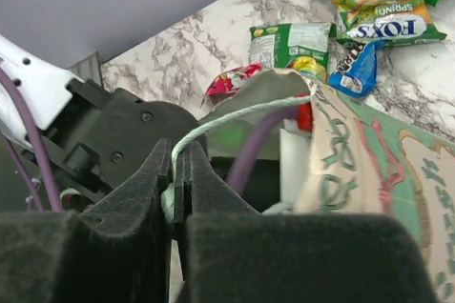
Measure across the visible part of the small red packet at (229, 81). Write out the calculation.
Physical span ≈ 7.6 cm
Edges: (210, 98), (248, 65)
Span in pixels = √((248 - 210)² + (98 - 65)²) = 50 px
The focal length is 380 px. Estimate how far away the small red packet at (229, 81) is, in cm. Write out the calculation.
Distance from the camera = focal length × physical span / span in pixels = 380 × 7.6 / 50 = 57.8 cm
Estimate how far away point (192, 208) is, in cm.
8.1
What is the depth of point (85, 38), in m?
0.776
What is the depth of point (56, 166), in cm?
25.8
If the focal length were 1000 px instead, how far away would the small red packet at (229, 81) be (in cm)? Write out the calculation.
Distance from the camera = focal length × physical span / span in pixels = 1000 × 7.6 / 50 = 152.0 cm
